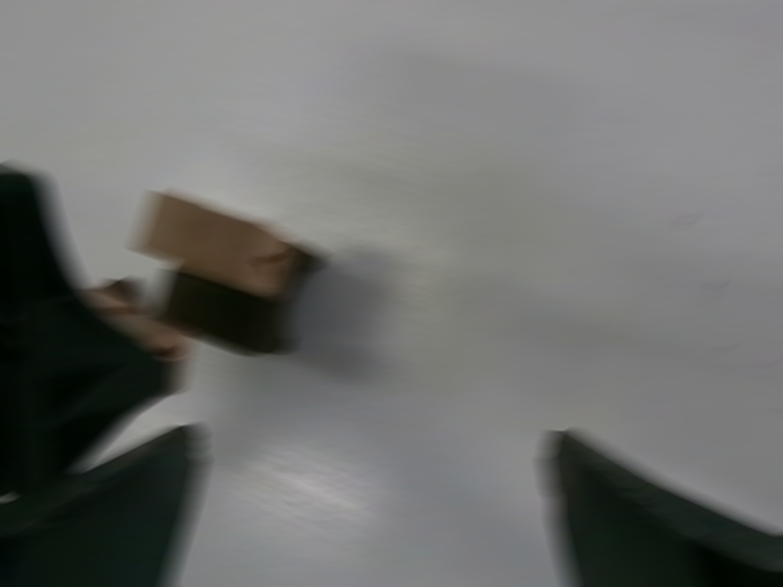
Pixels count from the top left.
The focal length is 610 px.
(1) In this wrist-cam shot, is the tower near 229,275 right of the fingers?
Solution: no
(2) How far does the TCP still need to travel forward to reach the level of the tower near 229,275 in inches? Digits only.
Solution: 4.9
